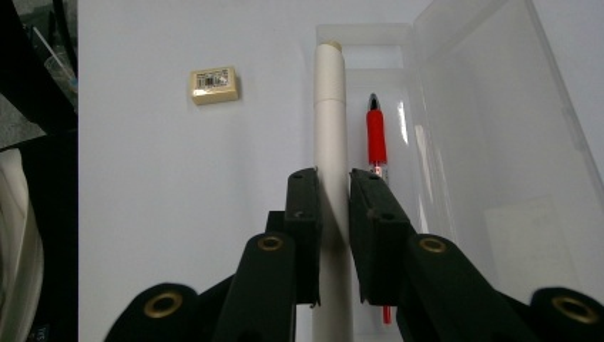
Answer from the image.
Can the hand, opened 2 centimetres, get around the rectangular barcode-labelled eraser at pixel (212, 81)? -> No.
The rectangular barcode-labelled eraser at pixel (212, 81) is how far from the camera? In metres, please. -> 0.22 metres.
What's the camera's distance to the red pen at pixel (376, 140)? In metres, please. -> 0.20 metres.
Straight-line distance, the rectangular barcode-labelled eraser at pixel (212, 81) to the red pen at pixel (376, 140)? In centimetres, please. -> 12 centimetres.
